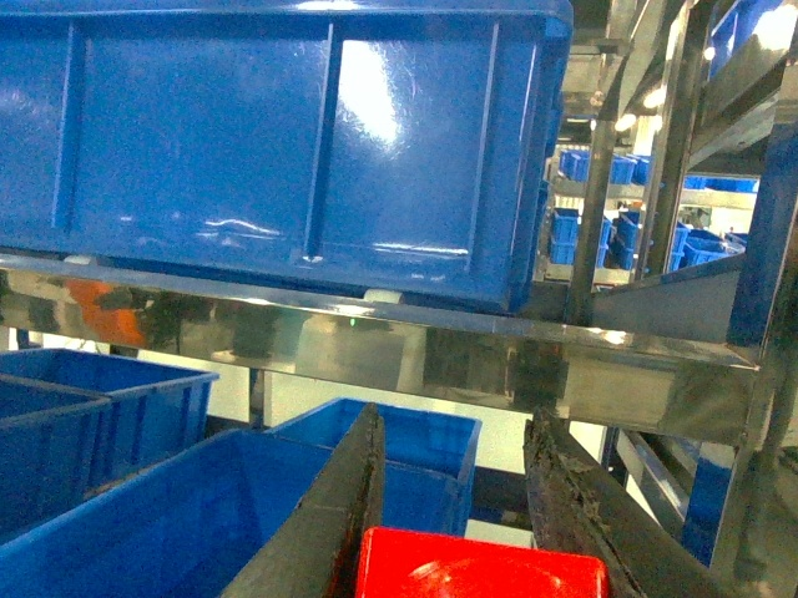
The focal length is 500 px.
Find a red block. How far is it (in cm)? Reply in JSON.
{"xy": [480, 564], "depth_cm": 5.9}
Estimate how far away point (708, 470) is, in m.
0.264
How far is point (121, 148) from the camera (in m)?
0.348
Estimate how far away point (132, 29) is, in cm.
33.6
